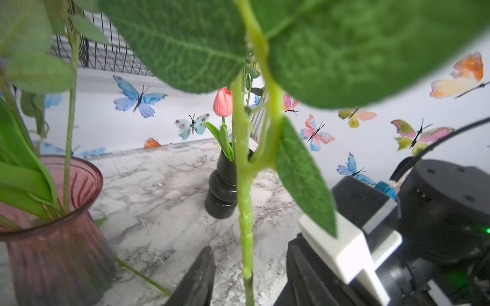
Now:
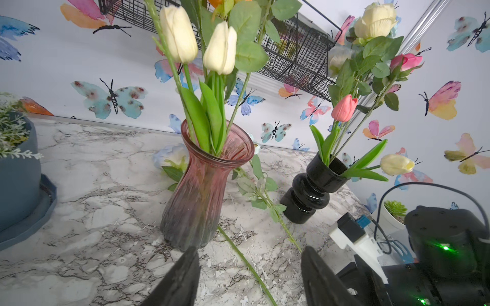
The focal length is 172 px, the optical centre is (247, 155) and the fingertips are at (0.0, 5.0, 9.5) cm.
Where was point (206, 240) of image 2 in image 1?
[100, 291]
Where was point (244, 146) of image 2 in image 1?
[87, 176]
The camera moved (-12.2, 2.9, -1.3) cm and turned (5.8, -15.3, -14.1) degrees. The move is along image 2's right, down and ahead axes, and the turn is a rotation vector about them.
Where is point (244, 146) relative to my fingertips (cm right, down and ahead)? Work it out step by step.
In image 1: (87, 176)
Lens distortion: small
Corrected for the turn = (87, 176) rotated by (-5.8, 15.3, 14.1) degrees = (154, 160)
Disparity in x = 154 - 244 = -90 px
Pixels from centre = 154 - 247 = -93 px
Depth = (focal length * move right - pixels from centre * move ahead) / disparity = (172 * (-12.2) - (-93) * (-1.3)) / (-90) = (-2098.4 - 120.9) / (-90) = -2219.3 / (-90) = 24.7 cm
Right of the camera = (x - centre x) * depth / focal length = (244 - 247) * 24.7 / 172 = -0.4 cm
Down from the camera = (y - centre y) * depth / focal length = (146 - 155) * 24.7 / 172 = -1.3 cm
Offset = (right, down, depth) - fingertips = (-0.4, -1.3, 24.7) - (0.0, 5.0, 9.5) = (-0.4, -6.3, 15.2) cm
Between the fingers? no
